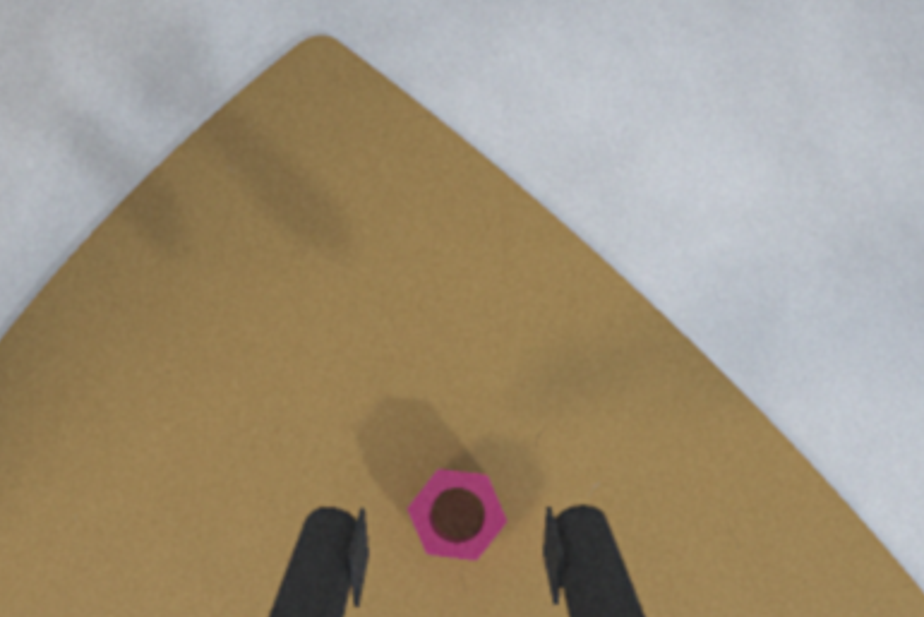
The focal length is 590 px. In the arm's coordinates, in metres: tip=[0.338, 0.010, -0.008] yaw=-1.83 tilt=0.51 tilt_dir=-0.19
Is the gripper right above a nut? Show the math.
Nut: pixel (450, 546)
Going straight down, the gripper lands at: (462, 513)
Gap right in the image ≈ -0.004 m
Gap up in the image ≈ -0.009 m
Image right, in the arm's axes = (cos(yaw), sin(yaw)) = (cos(-1.83), sin(-1.83)) = (-0.256, -0.967)
Image up, in the arm's axes = (-sin(yaw), cos(yaw)) = (0.967, -0.256)
Move = gap right × image right + gap up × image up = -0.004 × (-0.256, -0.967) + (-0.009) × (0.967, -0.256) = (-0.008, 0.006) m
New position = tip + move = (0.338, 0.010) + (-0.008, 0.006) = (0.330, 0.016) m
Distance to move = √((-0.008)² + 0.006²) = 0.010 m
Lined up (within 0.02 m)? 0.010 < 0.02, so yes
